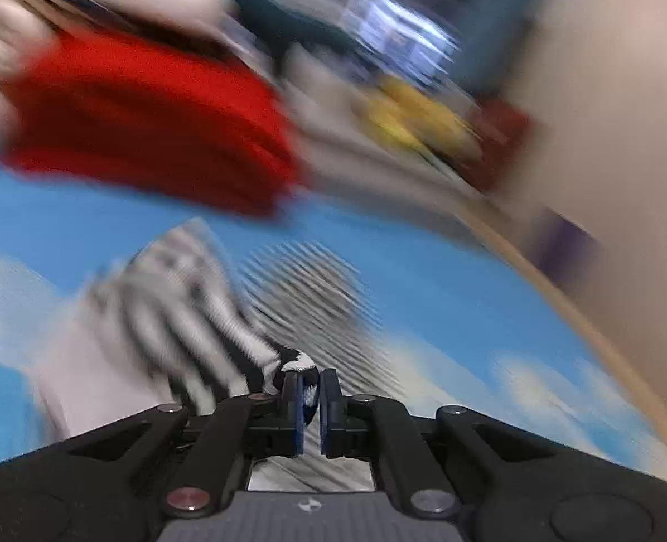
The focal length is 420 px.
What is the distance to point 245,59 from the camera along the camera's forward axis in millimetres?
750

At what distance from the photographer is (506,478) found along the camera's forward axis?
6.2 cm

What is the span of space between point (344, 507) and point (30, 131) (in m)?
0.785

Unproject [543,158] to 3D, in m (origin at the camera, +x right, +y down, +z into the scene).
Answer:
(0.856, -0.458, 1.492)

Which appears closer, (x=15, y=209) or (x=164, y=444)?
(x=164, y=444)

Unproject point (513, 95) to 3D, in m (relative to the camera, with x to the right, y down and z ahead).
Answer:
(0.793, -0.767, 1.582)

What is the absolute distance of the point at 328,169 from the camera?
1268 millimetres

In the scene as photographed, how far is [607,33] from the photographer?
1.180 metres

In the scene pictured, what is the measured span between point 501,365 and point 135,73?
31.34 inches

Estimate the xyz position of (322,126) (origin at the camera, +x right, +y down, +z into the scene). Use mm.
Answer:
(-31, -449, 1244)

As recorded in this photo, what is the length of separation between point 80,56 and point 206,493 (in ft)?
2.402

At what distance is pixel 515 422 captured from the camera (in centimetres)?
56.3

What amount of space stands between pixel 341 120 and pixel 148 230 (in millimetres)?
898

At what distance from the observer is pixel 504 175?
151.2 centimetres

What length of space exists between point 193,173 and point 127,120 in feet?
0.517

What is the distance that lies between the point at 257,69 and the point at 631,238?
1.303 metres

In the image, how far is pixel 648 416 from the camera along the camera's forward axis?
732 mm

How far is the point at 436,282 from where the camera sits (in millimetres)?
876

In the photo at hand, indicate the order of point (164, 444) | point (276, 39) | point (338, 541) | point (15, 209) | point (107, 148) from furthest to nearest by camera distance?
point (276, 39) → point (107, 148) → point (15, 209) → point (164, 444) → point (338, 541)

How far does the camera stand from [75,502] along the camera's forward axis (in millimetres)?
50

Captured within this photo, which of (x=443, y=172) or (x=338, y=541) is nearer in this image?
(x=338, y=541)

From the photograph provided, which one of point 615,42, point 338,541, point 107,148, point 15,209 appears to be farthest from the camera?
point 615,42
